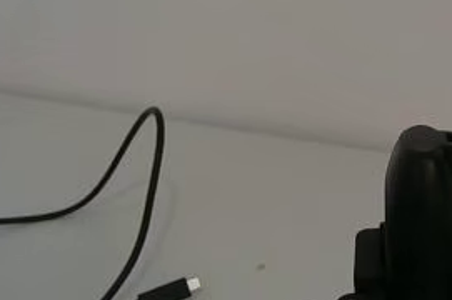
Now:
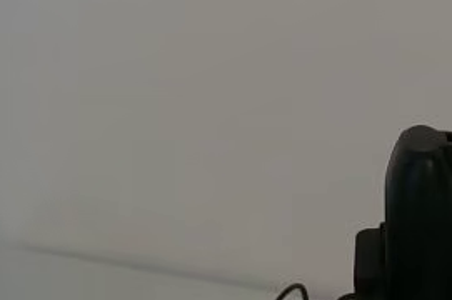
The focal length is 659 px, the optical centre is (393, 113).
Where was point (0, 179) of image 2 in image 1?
out of view
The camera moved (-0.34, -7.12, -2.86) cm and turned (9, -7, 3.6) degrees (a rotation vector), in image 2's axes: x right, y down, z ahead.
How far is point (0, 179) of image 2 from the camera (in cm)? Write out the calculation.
Match in image 1: out of view, so can't triangulate
Depth: about 70.6 cm
